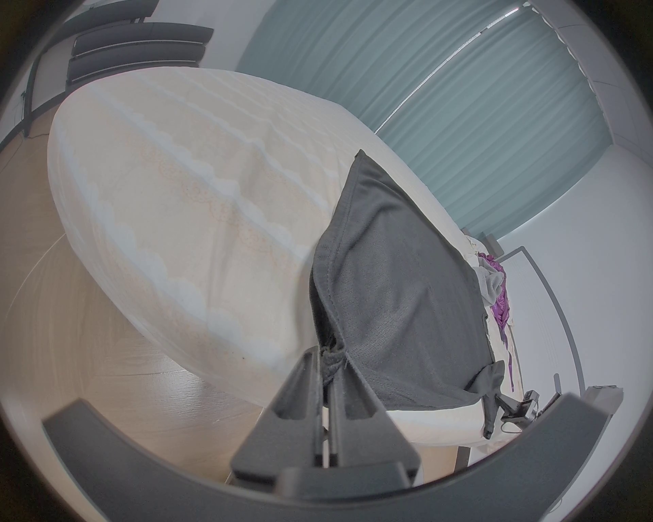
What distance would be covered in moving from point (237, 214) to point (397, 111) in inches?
67.15

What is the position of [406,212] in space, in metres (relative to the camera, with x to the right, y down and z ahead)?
(0.162, -0.098, 0.332)

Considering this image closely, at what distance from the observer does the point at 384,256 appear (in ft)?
0.68

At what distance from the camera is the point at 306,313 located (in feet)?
0.39

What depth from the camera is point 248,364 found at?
0.09 meters

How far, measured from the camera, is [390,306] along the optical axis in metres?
0.17

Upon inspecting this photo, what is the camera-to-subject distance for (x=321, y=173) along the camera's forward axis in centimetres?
21.9

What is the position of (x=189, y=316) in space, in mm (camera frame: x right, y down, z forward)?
(-76, 30, 81)

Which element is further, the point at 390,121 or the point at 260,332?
the point at 390,121

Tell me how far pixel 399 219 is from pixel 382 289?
6.53 inches

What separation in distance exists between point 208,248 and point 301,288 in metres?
0.07

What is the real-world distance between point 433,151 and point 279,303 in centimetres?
178.1

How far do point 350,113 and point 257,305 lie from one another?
1434mm

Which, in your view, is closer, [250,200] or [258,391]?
[258,391]

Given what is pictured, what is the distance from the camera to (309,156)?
8.90 inches

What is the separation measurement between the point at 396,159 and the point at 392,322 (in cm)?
99.7

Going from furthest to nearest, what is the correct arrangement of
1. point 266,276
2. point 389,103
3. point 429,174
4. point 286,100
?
point 429,174, point 389,103, point 286,100, point 266,276

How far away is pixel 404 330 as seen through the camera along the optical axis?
0.17 meters

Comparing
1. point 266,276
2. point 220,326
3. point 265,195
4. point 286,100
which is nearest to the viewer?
point 220,326

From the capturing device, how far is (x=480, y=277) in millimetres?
533

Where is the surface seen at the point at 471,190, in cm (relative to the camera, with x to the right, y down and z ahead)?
(137.6, -67.5, 131.4)

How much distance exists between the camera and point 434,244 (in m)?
0.36

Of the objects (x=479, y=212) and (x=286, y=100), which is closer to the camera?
(x=286, y=100)
